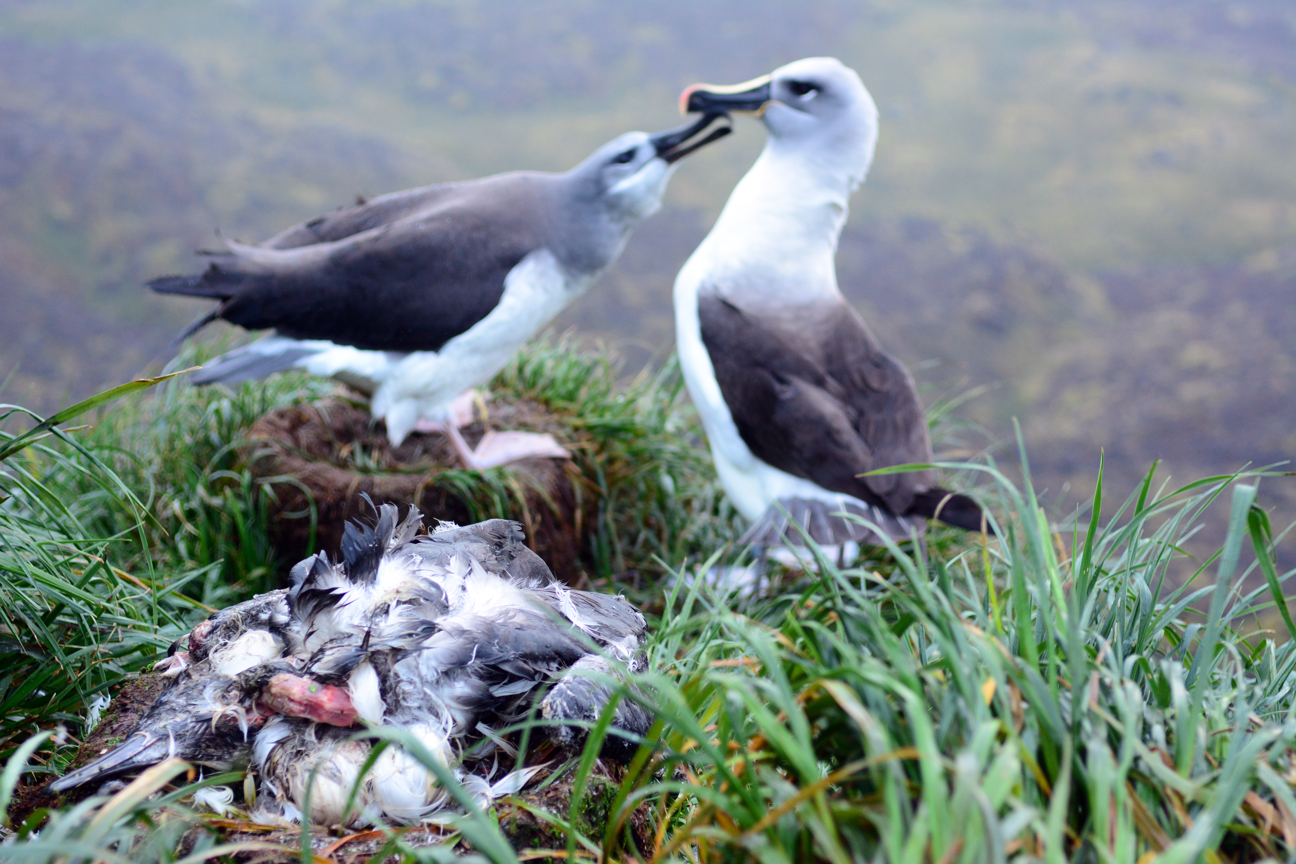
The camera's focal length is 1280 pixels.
**Question:** Determine the length of the white-headed albatross near 433,283.
**Answer:** roughly 0.84 m

**Question:** Please tell me the depth of the white-headed albatross near 433,283 as seen from the camera.
**Answer:** roughly 1.78 m

